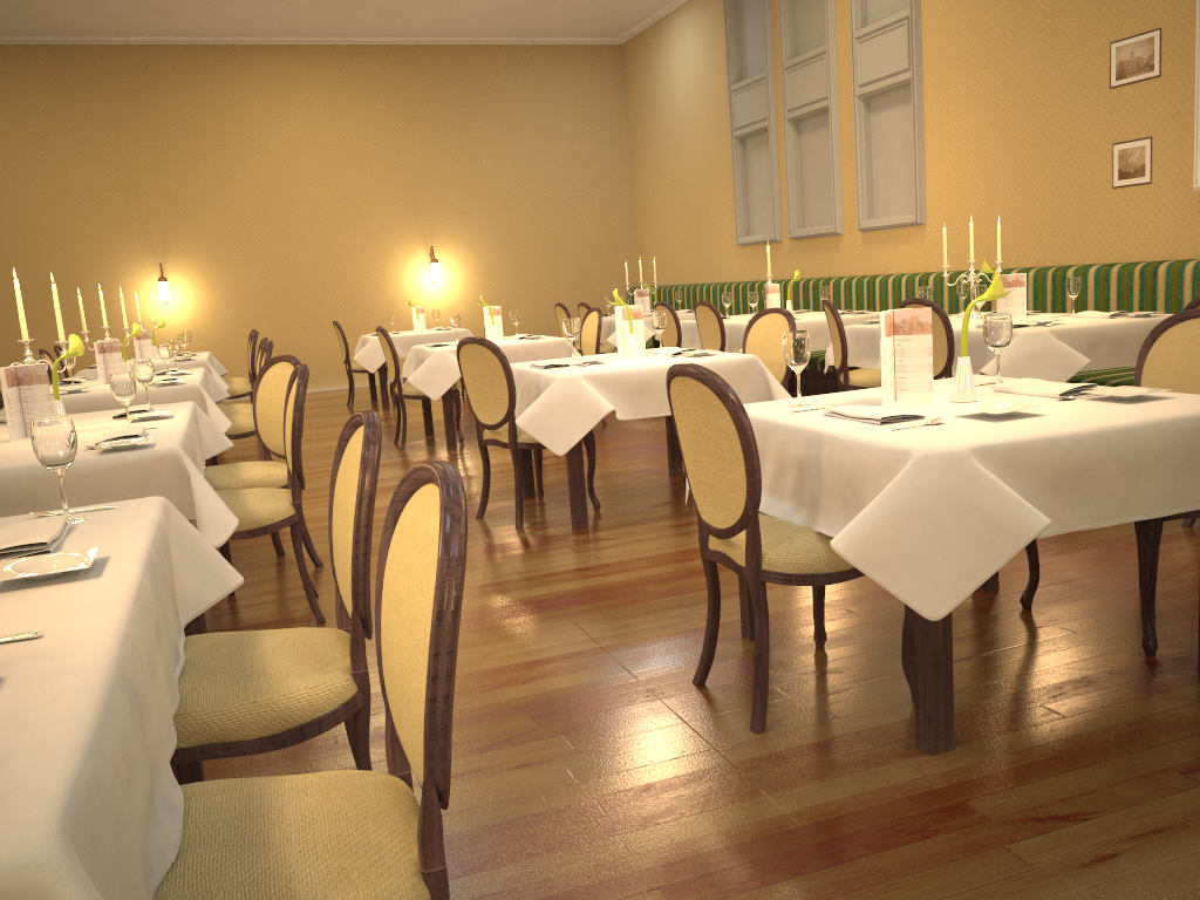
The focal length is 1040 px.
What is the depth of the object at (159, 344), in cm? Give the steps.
Opposite edges: (160, 320), (166, 364)
Real size ≈ 41.5 cm
Apparent size = √((166 - 160)² + (364 - 320)²) = 44 px
Depth = focal length × real size / apparent size = 1040 × 41.5 / 44 = 980.9 cm
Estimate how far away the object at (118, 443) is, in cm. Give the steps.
Opposite edges: (94, 445), (150, 441)
Real size ≈ 18.2 cm
Apparent size = √((150 - 94)² + (445 - 441)²) = 56 px
Depth = focal length × real size / apparent size = 1040 × 18.2 / 56 = 338.0 cm
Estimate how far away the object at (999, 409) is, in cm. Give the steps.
Opposite edges: (963, 409), (1043, 409)
Real size ≈ 20.7 cm
Apparent size = 1043 - 963 = 80 px
Depth = focal length × real size / apparent size = 1040 × 20.7 / 80 = 269.1 cm
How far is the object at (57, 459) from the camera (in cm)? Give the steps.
Opposite edges: (50, 416), (68, 522)
Real size ≈ 23.2 cm
Apparent size = √((68 - 50)² + (522 - 416)²) = 108 px
Depth = focal length × real size / apparent size = 1040 × 23.2 / 108 = 223.4 cm
